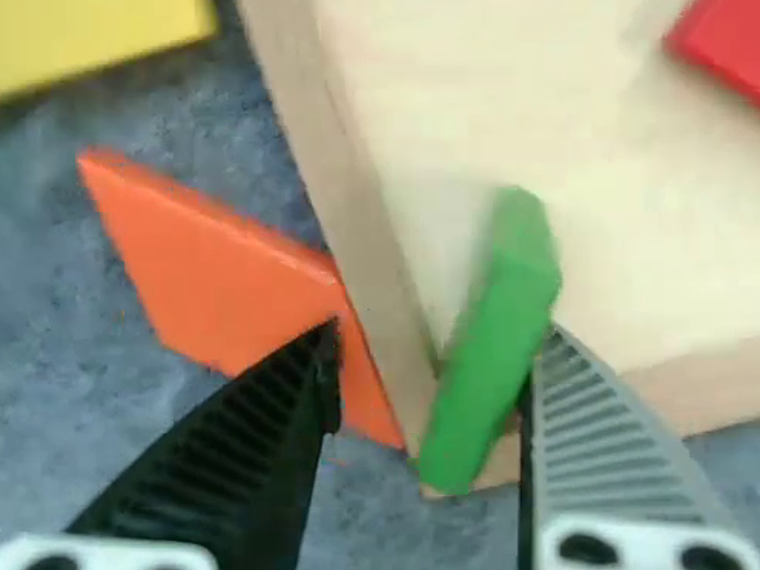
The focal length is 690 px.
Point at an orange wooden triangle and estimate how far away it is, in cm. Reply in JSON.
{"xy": [228, 289], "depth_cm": 12.4}
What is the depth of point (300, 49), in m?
0.11
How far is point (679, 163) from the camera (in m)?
0.12
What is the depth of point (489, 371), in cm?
10.5
